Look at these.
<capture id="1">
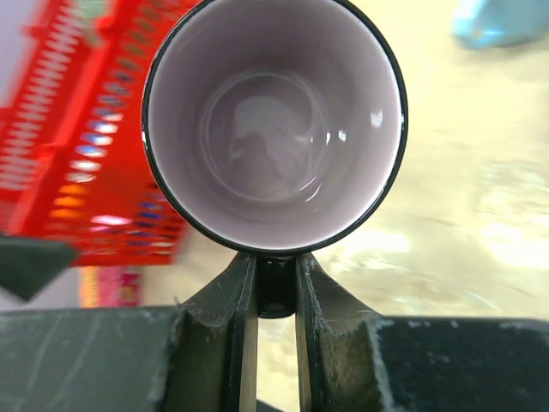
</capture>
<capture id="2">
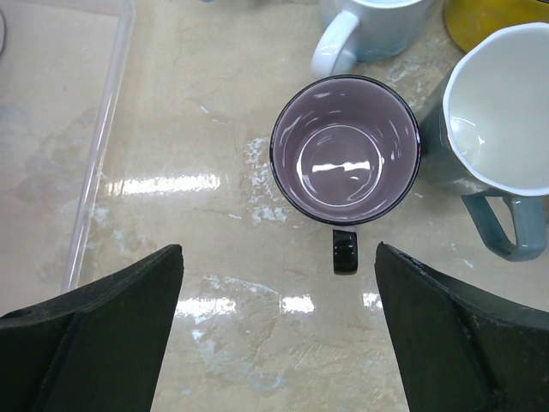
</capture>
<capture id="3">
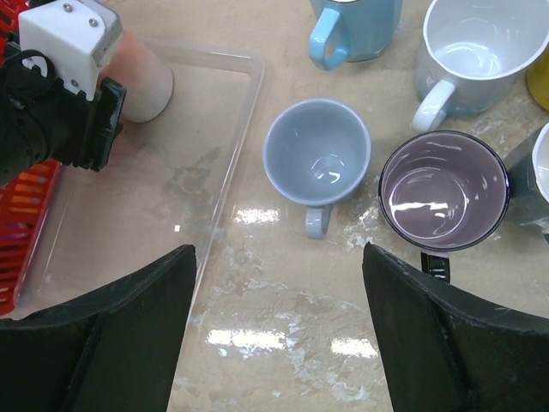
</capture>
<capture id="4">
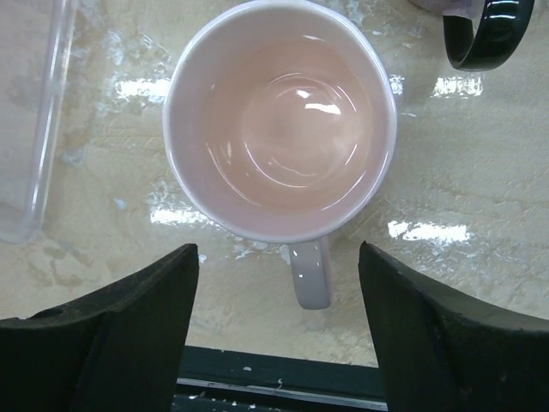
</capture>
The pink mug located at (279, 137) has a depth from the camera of 20 cm.
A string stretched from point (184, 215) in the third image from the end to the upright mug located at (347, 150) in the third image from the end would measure 15 cm.
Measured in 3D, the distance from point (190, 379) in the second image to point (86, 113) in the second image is 26 cm.
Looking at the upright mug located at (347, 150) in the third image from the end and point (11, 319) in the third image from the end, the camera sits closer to point (11, 319) in the third image from the end.
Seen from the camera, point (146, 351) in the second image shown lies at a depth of 11 cm.
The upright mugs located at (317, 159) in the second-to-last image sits 33 cm from the camera.
